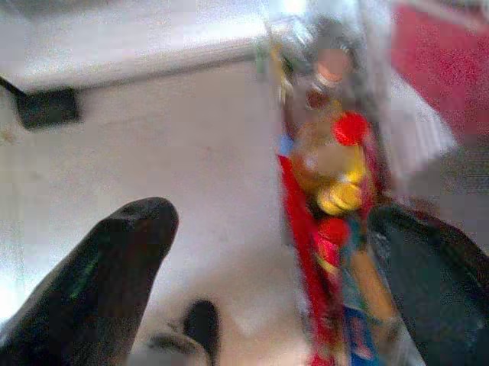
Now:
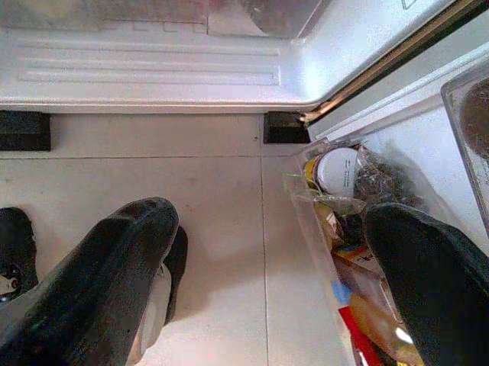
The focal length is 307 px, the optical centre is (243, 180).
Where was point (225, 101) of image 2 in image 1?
[222, 35]
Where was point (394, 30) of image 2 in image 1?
out of view
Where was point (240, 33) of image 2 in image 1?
out of view
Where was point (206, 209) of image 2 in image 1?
[228, 142]
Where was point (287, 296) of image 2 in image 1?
hidden
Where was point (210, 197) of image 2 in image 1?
[229, 131]
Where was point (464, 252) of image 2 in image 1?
on the gripper
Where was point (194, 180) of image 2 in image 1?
[211, 119]
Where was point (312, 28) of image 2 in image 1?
out of view
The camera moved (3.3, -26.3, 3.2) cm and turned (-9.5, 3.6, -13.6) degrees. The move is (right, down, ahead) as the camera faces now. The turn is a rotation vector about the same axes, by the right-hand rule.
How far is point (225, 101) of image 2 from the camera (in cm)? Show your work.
In image 1: (222, 35)
Lens distortion: small
Without the rotation = (222, 35) rotated by (9.5, -3.6, 13.6) degrees = (244, -37)
Parallax in y = -37 - 101 = -138 px
Pixels from centre = -37 - 180 = -217 px
Depth = (focal length * move down - pixels from centre * move ahead) / parallax = (307 * (-26.3) - (-217) * 3.2) / (-138) = (-8074.1 - (-694.4)) / (-138) = -7379.7 / (-138) = 53.5 cm
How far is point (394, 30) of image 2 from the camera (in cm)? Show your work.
In image 1: out of view, so can't triangulate
Depth: about 32.5 cm
